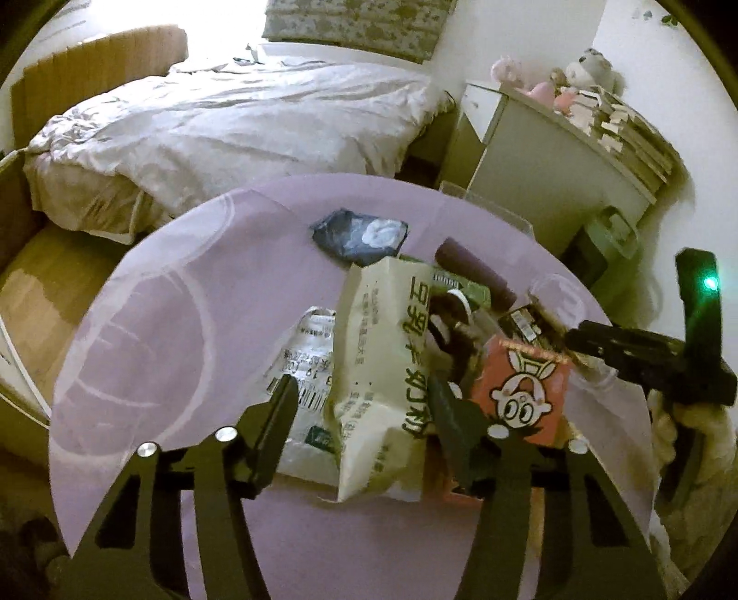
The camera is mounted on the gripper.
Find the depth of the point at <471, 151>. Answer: about 1110 millimetres
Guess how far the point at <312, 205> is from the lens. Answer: about 257 millimetres
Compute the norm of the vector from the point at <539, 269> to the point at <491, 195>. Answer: about 491 millimetres
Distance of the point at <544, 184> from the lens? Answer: about 600 millimetres
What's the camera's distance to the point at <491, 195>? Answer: about 687 millimetres
